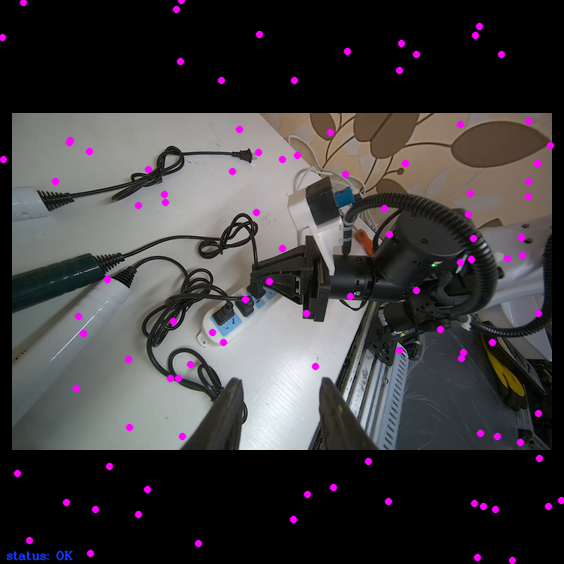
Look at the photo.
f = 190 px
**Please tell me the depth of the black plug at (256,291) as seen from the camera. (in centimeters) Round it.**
~29 centimetres

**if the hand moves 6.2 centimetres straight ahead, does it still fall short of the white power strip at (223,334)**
yes

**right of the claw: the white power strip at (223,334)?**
no

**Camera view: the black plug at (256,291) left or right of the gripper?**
left

